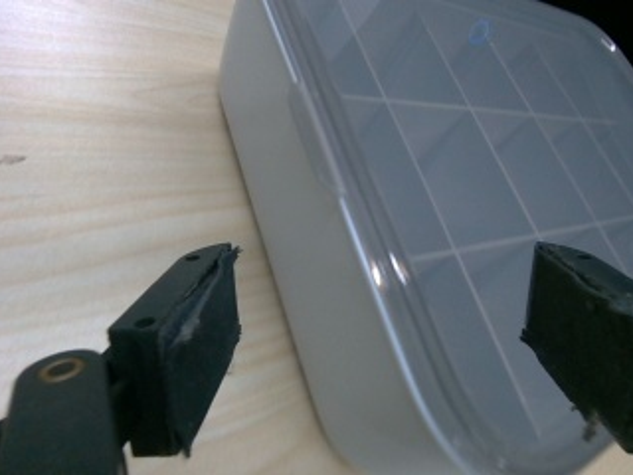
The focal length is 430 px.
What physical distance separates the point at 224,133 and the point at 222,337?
0.156 metres

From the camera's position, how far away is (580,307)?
0.253 ft

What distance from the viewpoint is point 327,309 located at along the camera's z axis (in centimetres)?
15.5

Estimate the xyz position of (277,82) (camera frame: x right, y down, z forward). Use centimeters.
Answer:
(-1.4, -5.8, 16.3)

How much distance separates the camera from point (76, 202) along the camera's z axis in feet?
0.584

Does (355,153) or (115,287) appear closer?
(355,153)

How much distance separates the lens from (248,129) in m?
0.195

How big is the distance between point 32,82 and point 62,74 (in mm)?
13

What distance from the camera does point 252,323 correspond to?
18.5 cm

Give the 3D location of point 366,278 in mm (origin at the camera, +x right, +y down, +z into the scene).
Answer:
(15, 12, 127)

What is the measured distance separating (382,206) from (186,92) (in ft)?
0.474

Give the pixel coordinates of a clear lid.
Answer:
(527, 167)

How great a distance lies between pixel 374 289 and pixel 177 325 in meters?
0.066

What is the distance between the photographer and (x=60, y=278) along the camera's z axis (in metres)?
0.163

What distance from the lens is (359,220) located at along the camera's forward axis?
13.0 centimetres

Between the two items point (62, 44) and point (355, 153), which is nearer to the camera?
point (355, 153)

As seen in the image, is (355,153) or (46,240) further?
(46,240)

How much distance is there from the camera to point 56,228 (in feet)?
0.559
